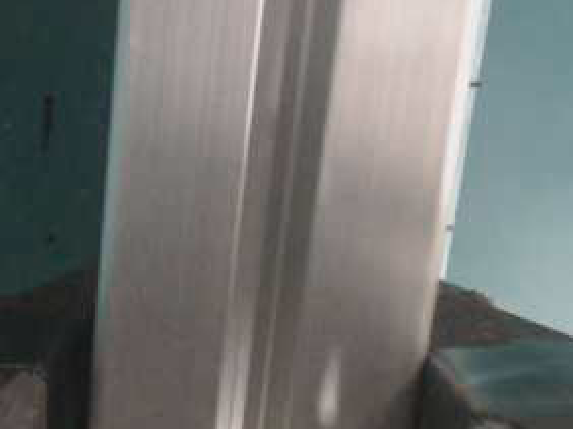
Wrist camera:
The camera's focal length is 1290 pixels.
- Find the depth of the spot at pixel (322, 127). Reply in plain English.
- From the lens, the spot at pixel (322, 127) is about 11.1 cm away.
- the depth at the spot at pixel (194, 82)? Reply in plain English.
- The camera is separated from the spot at pixel (194, 82) by 11.1 cm.
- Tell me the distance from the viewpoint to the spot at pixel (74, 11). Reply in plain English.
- The z-distance from the camera to the spot at pixel (74, 11) is 17.0 cm.
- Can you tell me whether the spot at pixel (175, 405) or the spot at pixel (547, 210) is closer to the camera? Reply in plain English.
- Checking the spot at pixel (175, 405) against the spot at pixel (547, 210), the one with less depth is the spot at pixel (175, 405).
